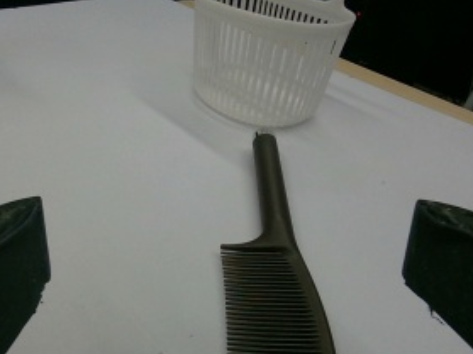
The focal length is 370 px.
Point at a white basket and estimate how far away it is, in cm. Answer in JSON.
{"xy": [270, 31], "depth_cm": 26.9}
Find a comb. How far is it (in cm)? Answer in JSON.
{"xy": [280, 346], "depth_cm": 17.2}
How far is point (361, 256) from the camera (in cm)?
22.8
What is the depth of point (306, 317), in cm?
18.1
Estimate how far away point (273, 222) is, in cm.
22.4
